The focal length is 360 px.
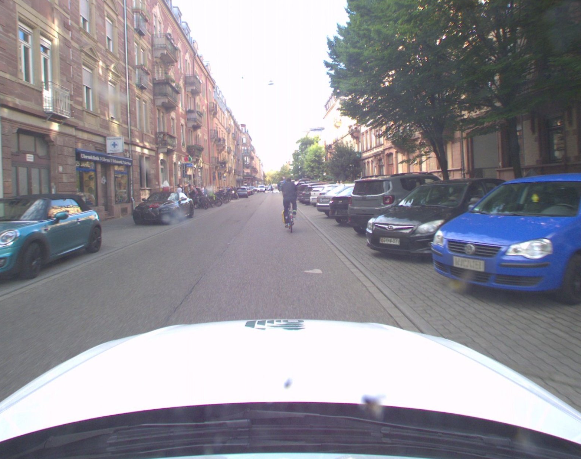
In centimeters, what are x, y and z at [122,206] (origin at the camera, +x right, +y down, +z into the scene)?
(-908, -124, 1866)

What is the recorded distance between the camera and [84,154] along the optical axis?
575 inches

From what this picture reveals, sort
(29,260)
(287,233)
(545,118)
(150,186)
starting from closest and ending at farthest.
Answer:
1. (29,260)
2. (287,233)
3. (545,118)
4. (150,186)

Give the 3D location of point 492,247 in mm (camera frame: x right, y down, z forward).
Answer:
(2409, 182, 4566)

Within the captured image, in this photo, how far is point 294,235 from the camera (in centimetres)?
1144

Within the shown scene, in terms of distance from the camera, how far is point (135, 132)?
799 inches

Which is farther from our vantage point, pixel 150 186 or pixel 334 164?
pixel 334 164

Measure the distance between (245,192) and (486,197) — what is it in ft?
145

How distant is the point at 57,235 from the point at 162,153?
2028cm

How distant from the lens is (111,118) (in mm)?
17300

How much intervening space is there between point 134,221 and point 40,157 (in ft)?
17.2

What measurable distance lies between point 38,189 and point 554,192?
14.7 meters

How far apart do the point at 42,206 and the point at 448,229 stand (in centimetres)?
884

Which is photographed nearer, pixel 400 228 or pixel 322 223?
pixel 400 228

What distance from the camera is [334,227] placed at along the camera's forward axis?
12.8 metres

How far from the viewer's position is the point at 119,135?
18.4 m

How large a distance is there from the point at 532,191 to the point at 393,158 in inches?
1281

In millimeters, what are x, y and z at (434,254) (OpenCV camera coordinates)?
(1959, 306, 5197)

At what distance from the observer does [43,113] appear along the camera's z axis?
460 inches

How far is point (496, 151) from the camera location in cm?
2194

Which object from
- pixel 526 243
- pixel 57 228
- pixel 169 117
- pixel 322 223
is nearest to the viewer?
pixel 526 243

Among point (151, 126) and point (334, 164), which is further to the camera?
point (334, 164)

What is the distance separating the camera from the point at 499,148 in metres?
19.0
